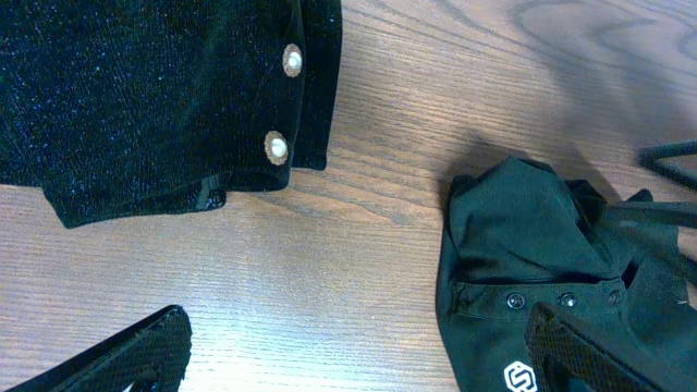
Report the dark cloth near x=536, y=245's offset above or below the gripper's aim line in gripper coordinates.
9.3 cm down.
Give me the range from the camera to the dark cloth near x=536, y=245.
Approximately 29.2 cm.
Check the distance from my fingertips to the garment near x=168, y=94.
Approximately 23.0 cm.
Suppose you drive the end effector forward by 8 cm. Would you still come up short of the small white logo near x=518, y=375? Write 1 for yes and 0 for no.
1
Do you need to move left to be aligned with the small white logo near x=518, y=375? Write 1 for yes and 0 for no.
0
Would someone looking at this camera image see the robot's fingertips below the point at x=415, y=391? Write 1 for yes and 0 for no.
0.
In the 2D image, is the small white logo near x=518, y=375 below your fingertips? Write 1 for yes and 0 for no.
1.
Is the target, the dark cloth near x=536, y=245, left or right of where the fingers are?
Right.
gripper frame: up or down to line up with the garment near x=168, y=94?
Up.
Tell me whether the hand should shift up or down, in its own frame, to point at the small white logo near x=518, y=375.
Down.
